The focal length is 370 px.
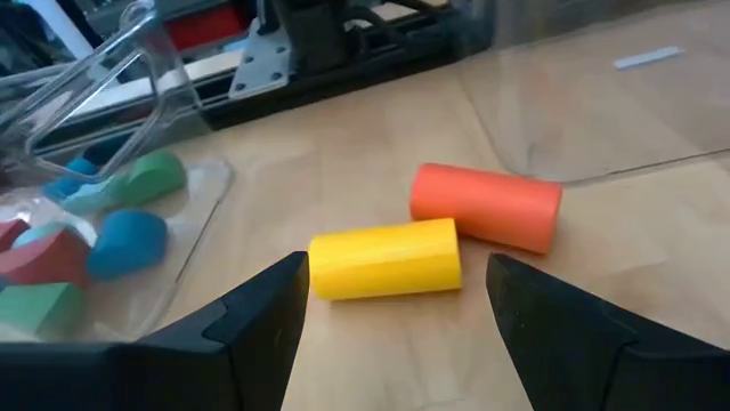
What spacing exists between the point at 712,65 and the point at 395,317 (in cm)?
23.5

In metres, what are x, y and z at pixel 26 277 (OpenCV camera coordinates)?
(-0.179, 0.036, 0.191)

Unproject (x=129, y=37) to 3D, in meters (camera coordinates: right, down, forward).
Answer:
(-0.109, -0.078, 0.167)

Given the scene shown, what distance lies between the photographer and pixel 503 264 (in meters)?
0.102

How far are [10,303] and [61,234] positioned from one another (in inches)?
1.54

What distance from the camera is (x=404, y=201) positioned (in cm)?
20.1

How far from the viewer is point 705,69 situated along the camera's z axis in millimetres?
212

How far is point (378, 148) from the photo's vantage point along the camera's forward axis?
239mm

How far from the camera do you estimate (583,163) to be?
18.7 cm

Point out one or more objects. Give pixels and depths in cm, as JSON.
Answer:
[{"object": "yellow cylinder", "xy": [387, 259], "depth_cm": 14.7}, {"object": "orange cylinder", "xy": [489, 206], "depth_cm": 15.3}]

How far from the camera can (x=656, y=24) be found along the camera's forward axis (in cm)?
25.7

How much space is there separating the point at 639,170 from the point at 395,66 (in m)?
0.184

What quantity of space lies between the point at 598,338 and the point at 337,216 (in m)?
0.154

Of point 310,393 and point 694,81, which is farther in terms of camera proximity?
point 694,81

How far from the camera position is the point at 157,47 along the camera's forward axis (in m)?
0.185

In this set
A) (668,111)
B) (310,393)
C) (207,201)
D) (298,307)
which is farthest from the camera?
(207,201)

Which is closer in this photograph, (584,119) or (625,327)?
(625,327)

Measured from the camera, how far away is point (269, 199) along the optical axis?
232mm
